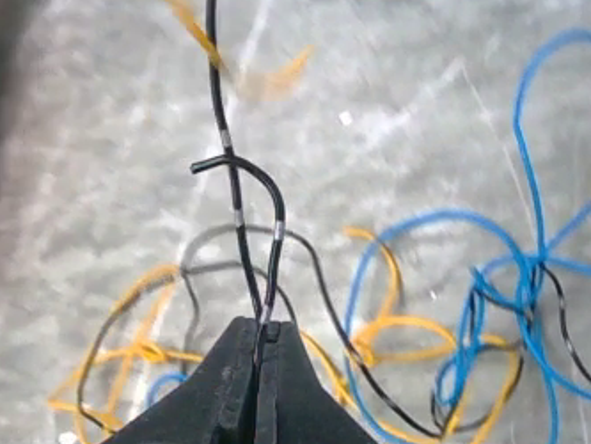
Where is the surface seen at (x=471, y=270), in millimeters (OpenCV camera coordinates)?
(60, 17, 265)

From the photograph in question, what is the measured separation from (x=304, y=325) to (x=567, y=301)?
0.09 metres

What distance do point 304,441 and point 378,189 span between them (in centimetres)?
20.2

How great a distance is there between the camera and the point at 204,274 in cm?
30.2

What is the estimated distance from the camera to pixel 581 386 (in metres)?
0.25

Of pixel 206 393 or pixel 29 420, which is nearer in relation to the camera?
pixel 206 393

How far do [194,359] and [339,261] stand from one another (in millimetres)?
70

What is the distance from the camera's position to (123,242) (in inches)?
12.52

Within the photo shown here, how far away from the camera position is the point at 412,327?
10.63 inches

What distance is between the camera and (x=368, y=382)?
10.74 inches

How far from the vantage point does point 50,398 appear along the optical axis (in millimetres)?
320

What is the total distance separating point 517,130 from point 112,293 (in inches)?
6.73

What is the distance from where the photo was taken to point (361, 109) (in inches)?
11.37

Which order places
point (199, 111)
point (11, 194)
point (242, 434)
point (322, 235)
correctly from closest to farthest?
point (242, 434) → point (322, 235) → point (199, 111) → point (11, 194)

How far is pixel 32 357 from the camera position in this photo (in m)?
0.33

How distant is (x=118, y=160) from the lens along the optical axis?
12.78 inches

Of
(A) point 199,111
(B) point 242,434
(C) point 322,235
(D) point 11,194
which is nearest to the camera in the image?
(B) point 242,434

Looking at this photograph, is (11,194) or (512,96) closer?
(512,96)

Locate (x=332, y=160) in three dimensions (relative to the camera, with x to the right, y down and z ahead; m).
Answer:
(0.014, -0.023, 0.290)

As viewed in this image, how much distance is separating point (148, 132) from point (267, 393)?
0.23 metres

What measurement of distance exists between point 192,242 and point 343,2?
11.0 cm

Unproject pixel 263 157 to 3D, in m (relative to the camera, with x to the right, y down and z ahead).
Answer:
(-0.012, -0.025, 0.300)
